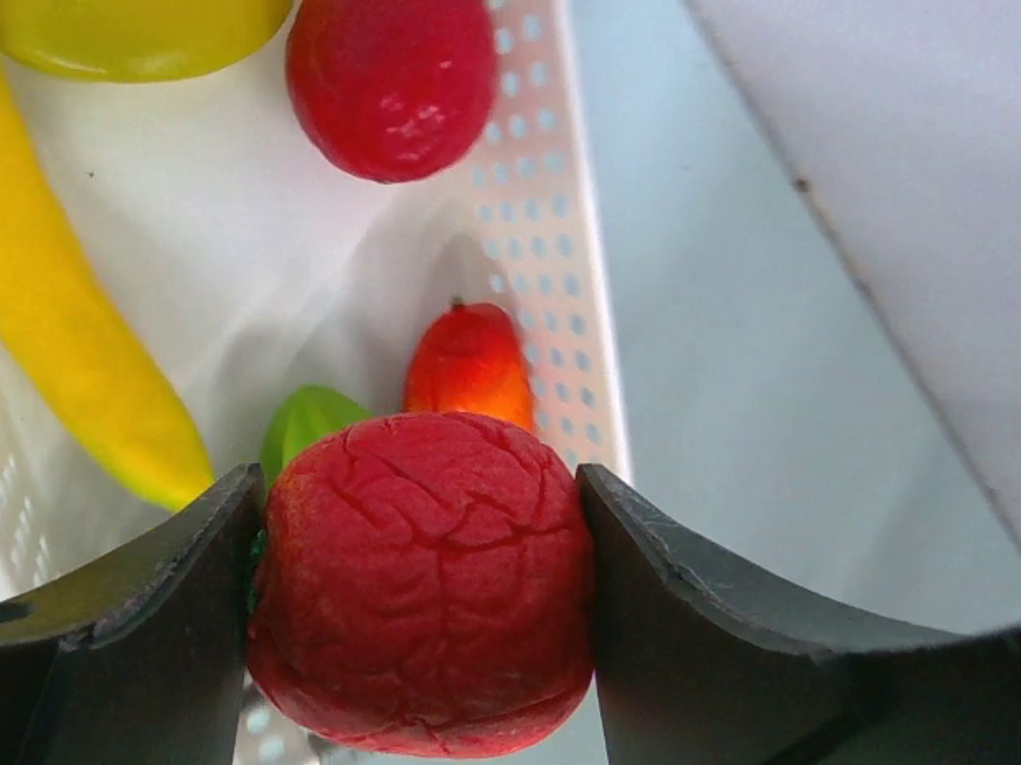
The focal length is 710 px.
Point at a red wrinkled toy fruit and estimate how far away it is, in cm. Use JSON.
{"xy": [423, 577], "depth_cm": 10.5}
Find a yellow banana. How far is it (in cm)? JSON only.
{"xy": [30, 281], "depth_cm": 21.5}
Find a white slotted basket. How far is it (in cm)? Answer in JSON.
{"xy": [558, 297], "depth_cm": 27.5}
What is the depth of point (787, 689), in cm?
6.0
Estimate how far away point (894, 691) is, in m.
0.048
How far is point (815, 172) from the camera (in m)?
0.407
